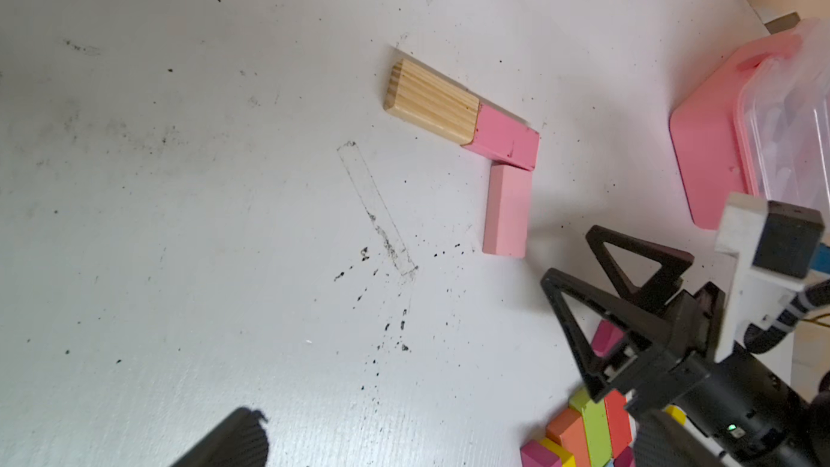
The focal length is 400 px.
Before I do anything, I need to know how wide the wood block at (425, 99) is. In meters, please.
0.033 meters
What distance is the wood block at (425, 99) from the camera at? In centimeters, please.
24.5 centimeters
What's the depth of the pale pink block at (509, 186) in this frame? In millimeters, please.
283 millimeters
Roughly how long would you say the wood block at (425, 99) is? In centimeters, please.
6.1 centimeters
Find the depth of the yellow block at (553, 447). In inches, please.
12.2 inches
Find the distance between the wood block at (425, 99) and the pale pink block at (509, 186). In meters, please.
0.084 meters
